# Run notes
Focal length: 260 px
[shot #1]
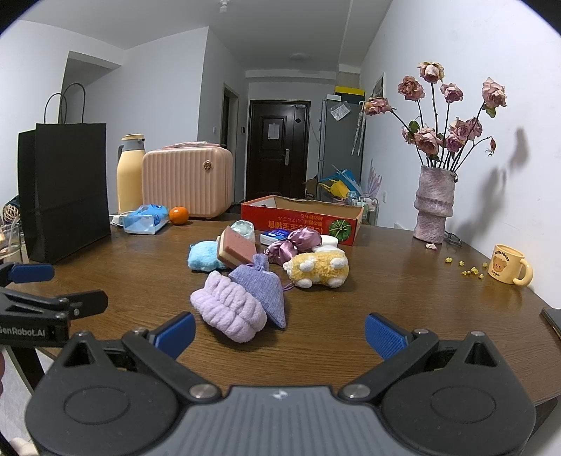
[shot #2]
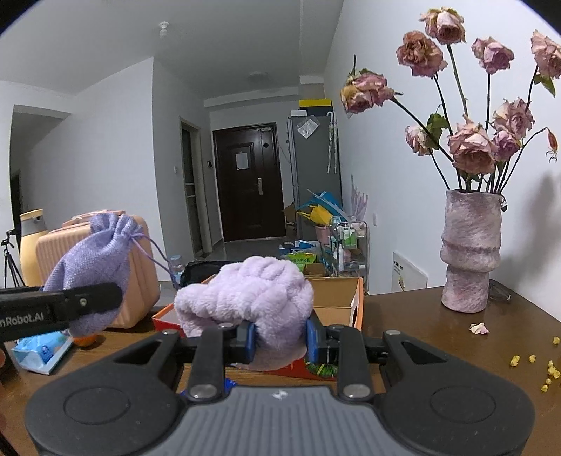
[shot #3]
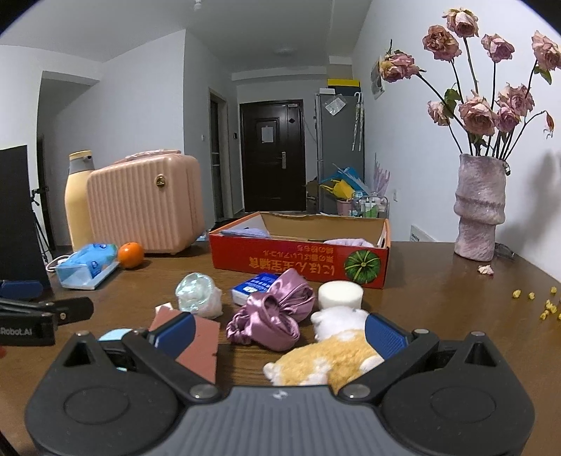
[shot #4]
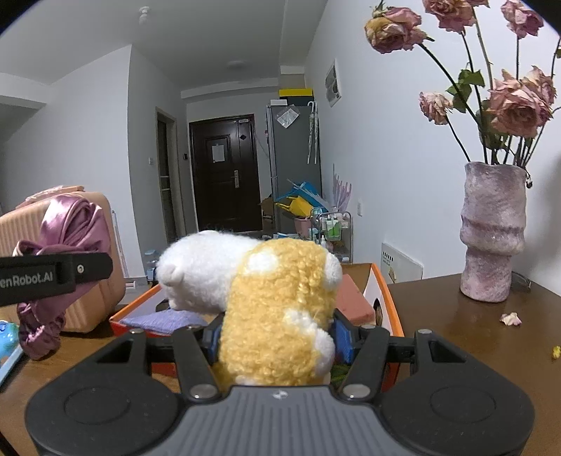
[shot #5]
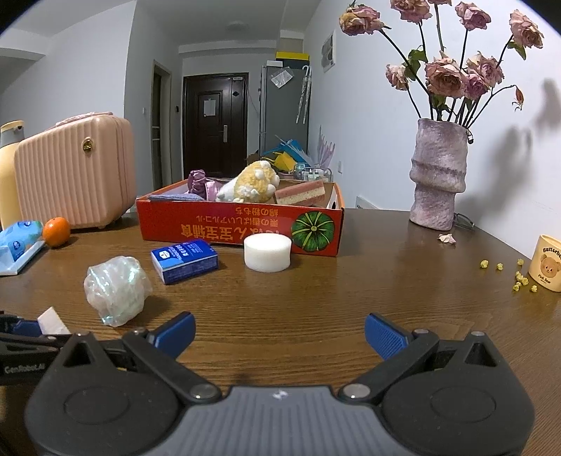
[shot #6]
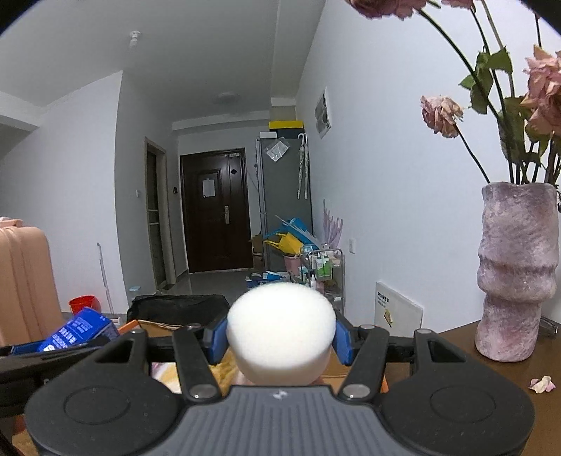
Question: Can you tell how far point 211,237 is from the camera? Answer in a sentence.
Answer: It's about 177.7 in away.

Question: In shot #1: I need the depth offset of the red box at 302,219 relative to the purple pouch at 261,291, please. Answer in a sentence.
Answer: It's 14.2 in farther away.

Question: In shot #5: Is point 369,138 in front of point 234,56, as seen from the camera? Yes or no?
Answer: Yes.

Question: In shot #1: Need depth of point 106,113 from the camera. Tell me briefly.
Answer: 105.6 in or so.

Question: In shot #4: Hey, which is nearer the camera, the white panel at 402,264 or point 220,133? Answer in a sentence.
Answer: The white panel at 402,264 is in front.

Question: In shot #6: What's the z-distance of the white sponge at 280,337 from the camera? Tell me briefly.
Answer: 4.0 in from the camera.

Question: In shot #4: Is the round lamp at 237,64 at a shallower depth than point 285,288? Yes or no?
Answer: No.

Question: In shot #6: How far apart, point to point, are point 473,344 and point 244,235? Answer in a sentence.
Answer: I'd say 173.0 in.

